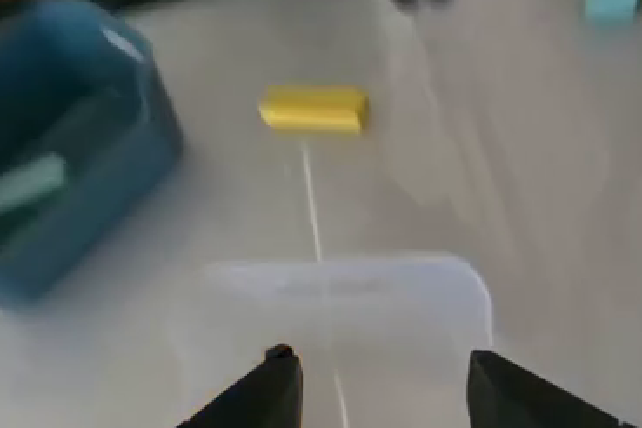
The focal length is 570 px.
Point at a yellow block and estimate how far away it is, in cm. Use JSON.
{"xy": [321, 110], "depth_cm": 38.4}
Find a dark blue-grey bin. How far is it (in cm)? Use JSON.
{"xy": [54, 94], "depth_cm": 43.6}
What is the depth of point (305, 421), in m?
0.30
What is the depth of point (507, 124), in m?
0.36
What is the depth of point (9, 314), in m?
0.38
